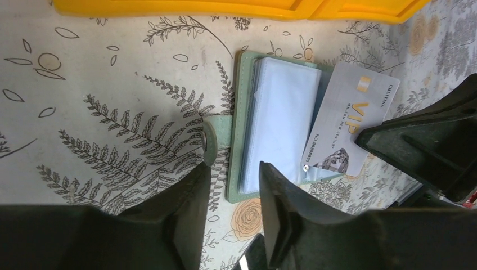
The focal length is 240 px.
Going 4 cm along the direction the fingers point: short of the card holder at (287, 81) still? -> yes
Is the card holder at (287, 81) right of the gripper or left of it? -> right
